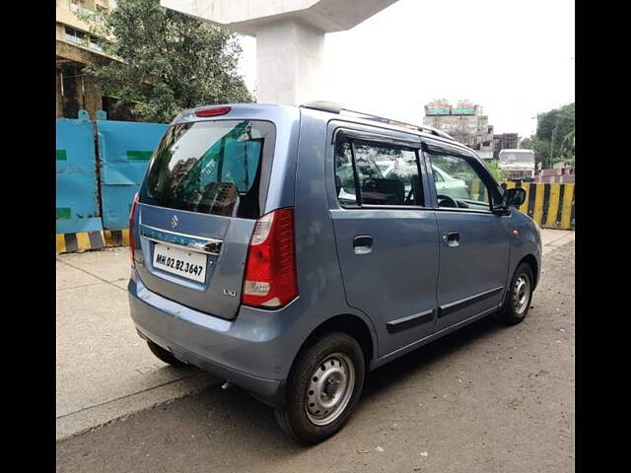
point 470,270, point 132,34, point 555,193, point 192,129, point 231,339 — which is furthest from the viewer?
point 132,34

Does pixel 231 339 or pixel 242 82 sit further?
pixel 242 82

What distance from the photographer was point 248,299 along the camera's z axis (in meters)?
2.29

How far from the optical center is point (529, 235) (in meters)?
4.52

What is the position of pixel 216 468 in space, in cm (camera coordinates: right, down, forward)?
(-53, 123, 239)

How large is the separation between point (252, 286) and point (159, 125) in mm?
6346

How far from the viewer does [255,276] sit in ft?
7.42

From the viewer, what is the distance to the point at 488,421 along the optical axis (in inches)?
113

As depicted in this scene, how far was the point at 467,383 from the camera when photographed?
11.1 ft

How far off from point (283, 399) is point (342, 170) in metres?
1.31

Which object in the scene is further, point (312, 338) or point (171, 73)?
point (171, 73)

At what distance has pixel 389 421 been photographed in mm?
2854

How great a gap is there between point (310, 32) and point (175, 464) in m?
9.64

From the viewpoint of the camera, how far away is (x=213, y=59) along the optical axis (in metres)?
15.5

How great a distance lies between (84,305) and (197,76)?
39.9ft

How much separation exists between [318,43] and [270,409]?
30.4ft

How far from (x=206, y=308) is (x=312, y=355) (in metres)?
0.63

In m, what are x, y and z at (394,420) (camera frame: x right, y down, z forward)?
(0.50, 1.17, 2.87)

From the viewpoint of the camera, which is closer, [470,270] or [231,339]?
[231,339]

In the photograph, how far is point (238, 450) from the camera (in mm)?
2547

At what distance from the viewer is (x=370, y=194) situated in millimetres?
2811

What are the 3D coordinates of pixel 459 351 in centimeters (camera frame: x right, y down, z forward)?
(128, 101, 398)

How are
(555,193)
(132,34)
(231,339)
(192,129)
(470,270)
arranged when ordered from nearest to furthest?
1. (231,339)
2. (192,129)
3. (470,270)
4. (555,193)
5. (132,34)
